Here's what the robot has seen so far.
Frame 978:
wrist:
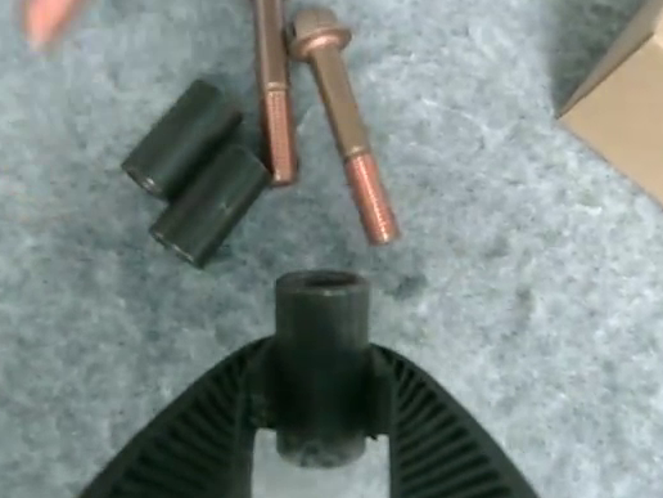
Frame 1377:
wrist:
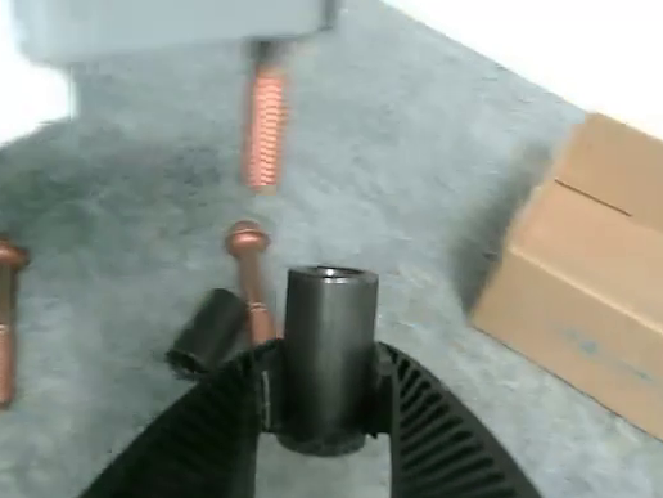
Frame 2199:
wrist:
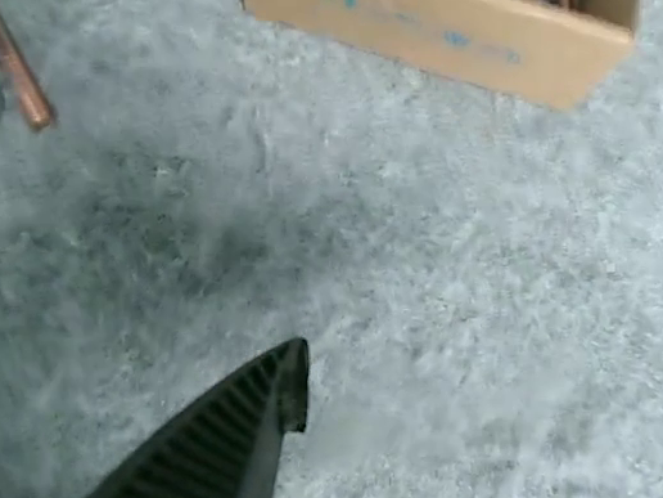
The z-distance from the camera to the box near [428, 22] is 9.0 inches.
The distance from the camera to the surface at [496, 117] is 10.0 inches.
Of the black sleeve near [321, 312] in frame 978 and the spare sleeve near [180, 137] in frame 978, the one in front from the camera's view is the black sleeve.
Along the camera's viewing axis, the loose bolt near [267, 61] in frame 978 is 7.0 inches out.
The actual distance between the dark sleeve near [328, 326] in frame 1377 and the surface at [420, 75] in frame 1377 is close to 13.9 inches.
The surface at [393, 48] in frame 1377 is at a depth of 17.8 inches.
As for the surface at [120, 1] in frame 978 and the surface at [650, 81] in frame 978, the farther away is the surface at [120, 1] in frame 978.
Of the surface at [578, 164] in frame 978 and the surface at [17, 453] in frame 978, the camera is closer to the surface at [17, 453] in frame 978.
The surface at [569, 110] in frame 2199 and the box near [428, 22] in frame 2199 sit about 3.2 inches from each other.
